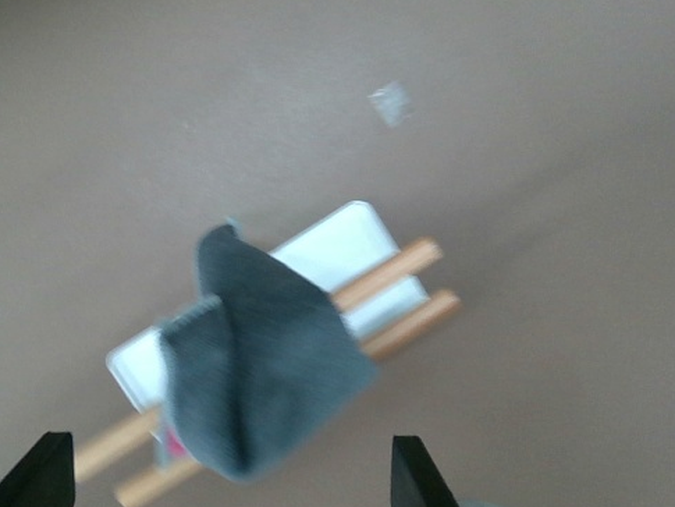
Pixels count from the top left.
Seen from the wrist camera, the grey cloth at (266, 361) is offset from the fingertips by 0.9 cm to the right.
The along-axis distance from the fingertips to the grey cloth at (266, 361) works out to 11.5 cm.
